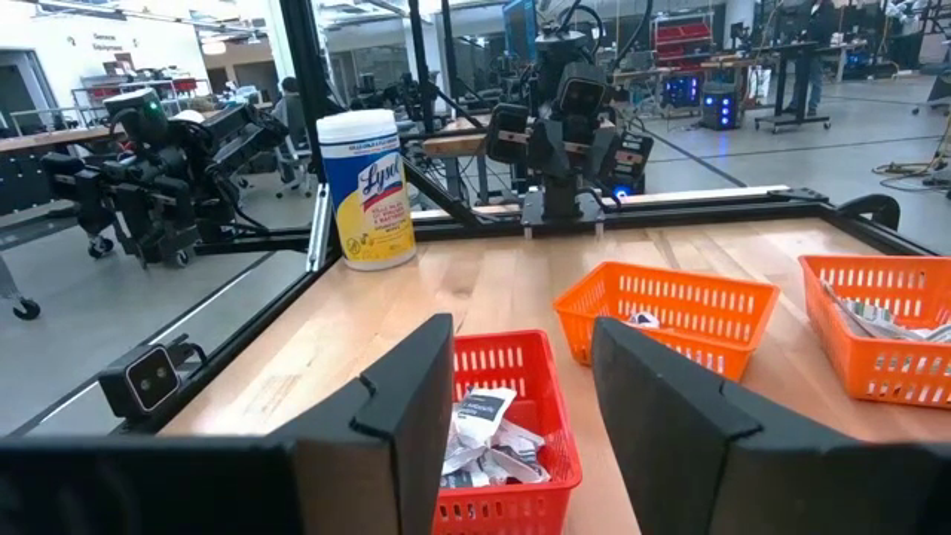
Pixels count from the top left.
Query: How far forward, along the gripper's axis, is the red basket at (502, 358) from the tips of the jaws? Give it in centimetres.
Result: About 23.2 cm
